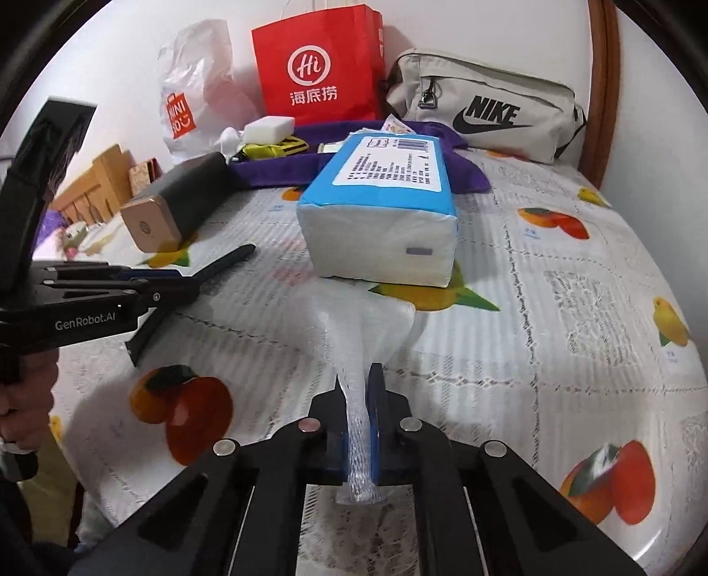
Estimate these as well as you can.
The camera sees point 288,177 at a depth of 28.0 centimetres.
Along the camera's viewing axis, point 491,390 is 11.7 centimetres out.
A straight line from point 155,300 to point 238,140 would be 34.2 centimetres long.
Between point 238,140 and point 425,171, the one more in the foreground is point 425,171.
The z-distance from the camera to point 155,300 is 13.0 centimetres.
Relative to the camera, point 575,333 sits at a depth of 13.1 centimetres.
